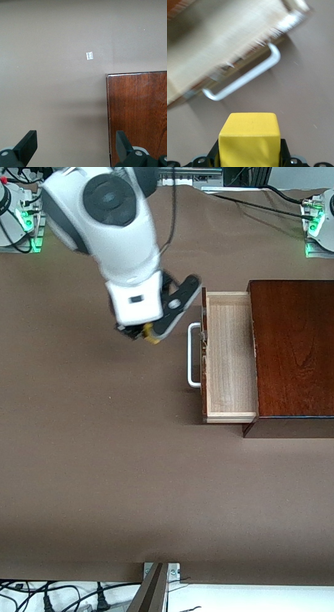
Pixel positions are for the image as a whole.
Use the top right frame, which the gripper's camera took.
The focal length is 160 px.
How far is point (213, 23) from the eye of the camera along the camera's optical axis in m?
0.34

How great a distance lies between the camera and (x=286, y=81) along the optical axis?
0.45 m

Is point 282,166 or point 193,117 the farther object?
point 193,117

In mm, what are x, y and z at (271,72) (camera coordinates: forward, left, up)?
(451, -60, 32)

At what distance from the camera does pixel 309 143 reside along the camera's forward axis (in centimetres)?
44.3

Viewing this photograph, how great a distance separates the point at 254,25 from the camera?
1.072 ft

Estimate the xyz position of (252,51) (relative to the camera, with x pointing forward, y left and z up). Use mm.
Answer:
(265, -4, 53)

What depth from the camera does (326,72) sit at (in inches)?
16.71

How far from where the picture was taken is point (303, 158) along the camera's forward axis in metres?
0.45

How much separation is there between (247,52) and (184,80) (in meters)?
0.17

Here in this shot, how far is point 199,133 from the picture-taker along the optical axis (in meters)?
0.50

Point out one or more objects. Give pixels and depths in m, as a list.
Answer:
- tray [217,44]: 0.343 m
- block [248,149]: 0.126 m

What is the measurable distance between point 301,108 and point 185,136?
1.209 ft

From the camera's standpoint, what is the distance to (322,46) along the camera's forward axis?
42.3 cm

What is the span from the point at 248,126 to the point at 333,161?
0.42 m

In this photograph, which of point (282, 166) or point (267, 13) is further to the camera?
point (267, 13)

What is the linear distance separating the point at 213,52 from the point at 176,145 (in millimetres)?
352

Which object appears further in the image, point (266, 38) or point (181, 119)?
point (181, 119)
